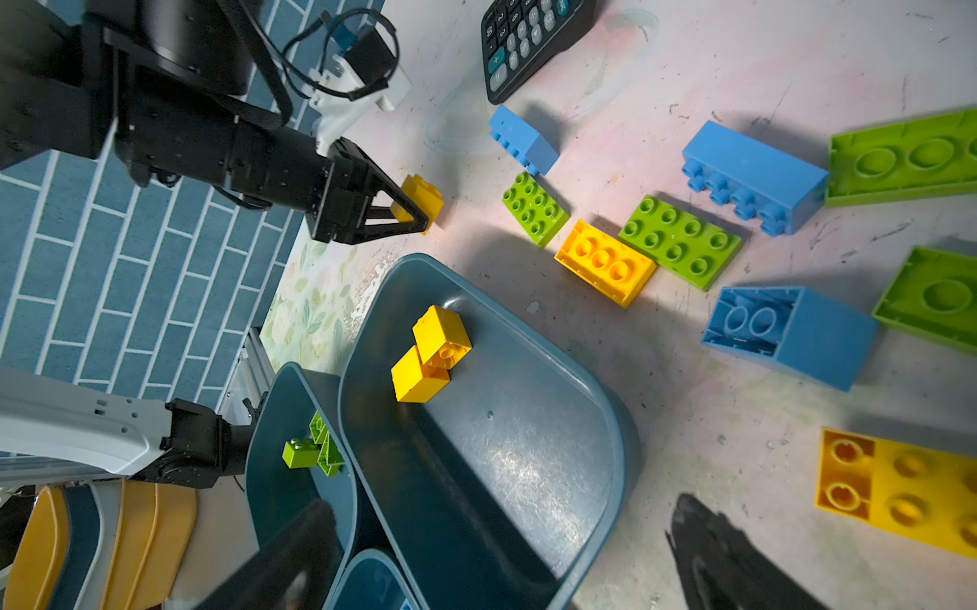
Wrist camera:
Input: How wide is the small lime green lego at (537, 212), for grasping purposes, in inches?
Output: 1.2 inches
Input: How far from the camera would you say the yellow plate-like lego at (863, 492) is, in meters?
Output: 0.138 meters
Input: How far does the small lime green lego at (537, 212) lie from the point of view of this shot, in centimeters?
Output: 27.8 centimeters
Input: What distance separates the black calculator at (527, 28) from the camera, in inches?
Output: 12.3 inches
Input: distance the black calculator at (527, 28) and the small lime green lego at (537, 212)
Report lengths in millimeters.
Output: 171 millimeters
